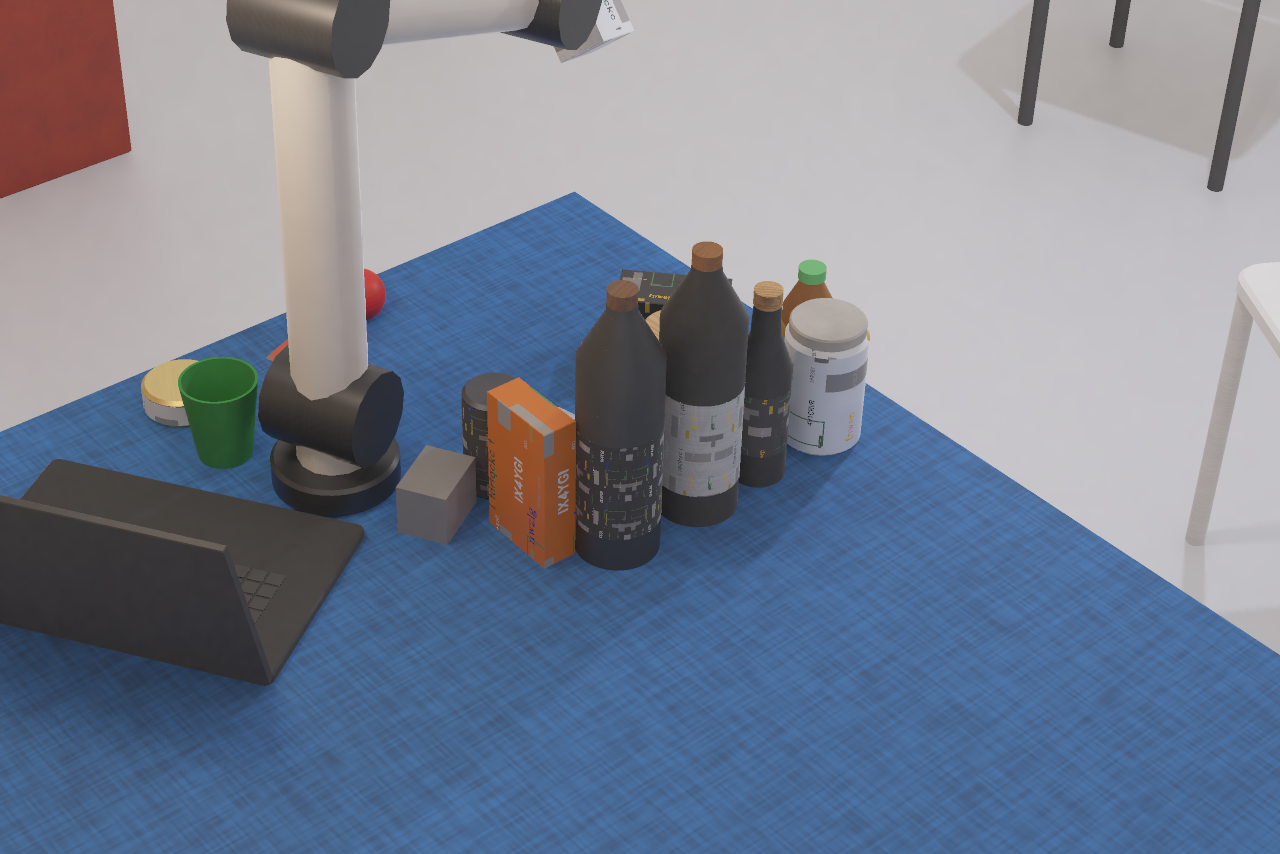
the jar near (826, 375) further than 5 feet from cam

yes

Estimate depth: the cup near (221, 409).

about 7.9 feet

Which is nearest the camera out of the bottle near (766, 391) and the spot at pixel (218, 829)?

the spot at pixel (218, 829)

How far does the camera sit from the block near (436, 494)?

about 7.7 feet

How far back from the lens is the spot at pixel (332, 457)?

about 7.9 feet

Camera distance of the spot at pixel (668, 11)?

about 15.3 feet

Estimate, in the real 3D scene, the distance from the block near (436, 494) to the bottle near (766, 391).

about 1.2 feet

